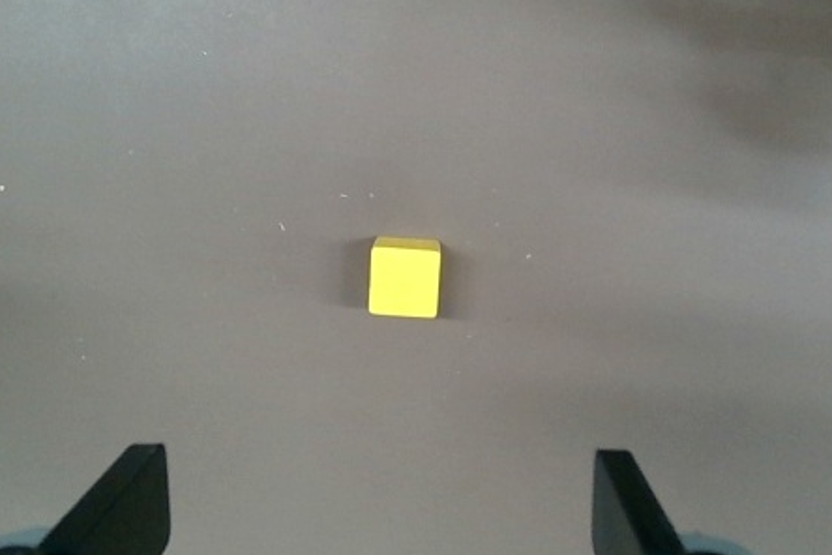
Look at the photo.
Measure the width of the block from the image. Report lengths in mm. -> 52mm.
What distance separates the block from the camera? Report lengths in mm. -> 516mm.
